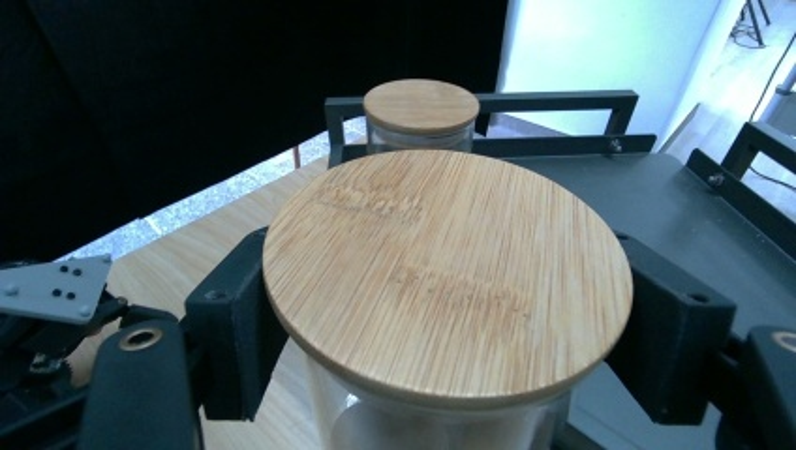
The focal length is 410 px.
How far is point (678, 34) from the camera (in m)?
1.537
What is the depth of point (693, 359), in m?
0.067
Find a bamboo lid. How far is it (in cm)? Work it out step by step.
Location: (449, 282)
Edges: (266, 245), (629, 305)
Size in the image = sqrt((629 - 266)^2 + (305 - 245)^2) = 368 px
Actual size: about 6.2 cm
Depth = focal length * actual size / size in the image = 410 * 6.2 / 368 = 6.9 cm
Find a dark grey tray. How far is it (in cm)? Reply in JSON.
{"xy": [656, 205], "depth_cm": 27.4}
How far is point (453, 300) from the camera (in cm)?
6.5
